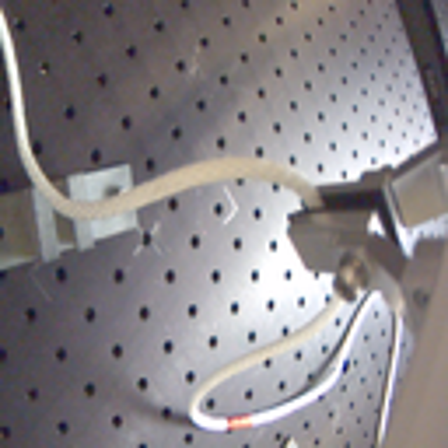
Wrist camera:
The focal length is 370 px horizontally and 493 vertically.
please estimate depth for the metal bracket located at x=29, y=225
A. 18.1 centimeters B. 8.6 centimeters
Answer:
A.
